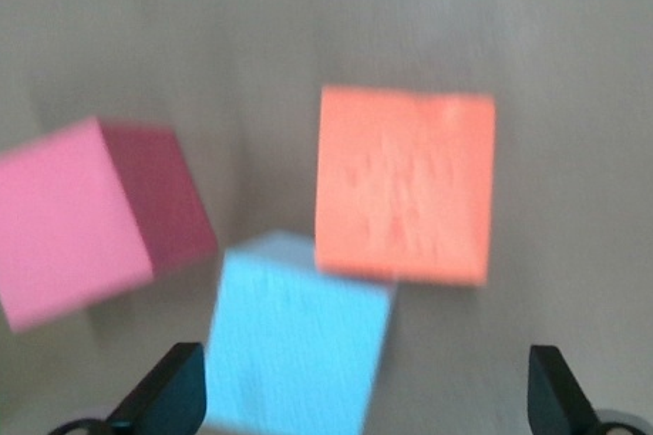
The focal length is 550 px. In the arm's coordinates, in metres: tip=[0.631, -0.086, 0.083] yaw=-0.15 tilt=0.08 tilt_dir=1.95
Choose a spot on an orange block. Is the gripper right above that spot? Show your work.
Orange block: at (404, 158)
Spot straight below the gripper: (375, 348)
Gap right in the image ≈ 0.011 m
Gap up in the image ≈ 0.066 m
Image right, in the arm's axes = (cos(yaw), sin(yaw)) = (cos(-0.15), sin(-0.15)) = (0.989, -0.149)
Image up, in the arm's axes = (-sin(yaw), cos(yaw)) = (0.149, 0.989)
Move = gap right × image right + gap up × image up = 0.011 × (0.989, -0.149) + 0.066 × (0.149, 0.989) = (0.021, 0.064) m
New position = tip + move = (0.631, -0.086) + (0.021, 0.064) = (0.652, -0.022) m
Length of the move = √(0.021² + 0.064²) = 0.067 m
Lined up (within 0.02 m)? 0.067 ≥ 0.02, so no
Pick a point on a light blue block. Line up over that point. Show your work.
Light blue block: at (298, 333)
Spot straight below the gripper: (375, 348)
Gap right in the image ≈ -0.027 m
Gap up in the image ≈ 0.006 m
Image right, in the arm's axes = (cos(yaw), sin(yaw)) = (cos(-0.15), sin(-0.15)) = (0.989, -0.149)
Image up, in the arm's axes = (-sin(yaw), cos(yaw)) = (0.149, 0.989)
Move = gap right × image right + gap up × image up = -0.027 × (0.989, -0.149) + 0.006 × (0.149, 0.989) = (-0.026, 0.010) m
New position = tip + move = (0.631, -0.086) + (-0.026, 0.010) = (0.605, -0.076) m
Length of the move = √((-0.026)² + 0.010²) = 0.028 m
Lined up before the move (within 0.02 m)? 0.028 ≥ 0.02, so no
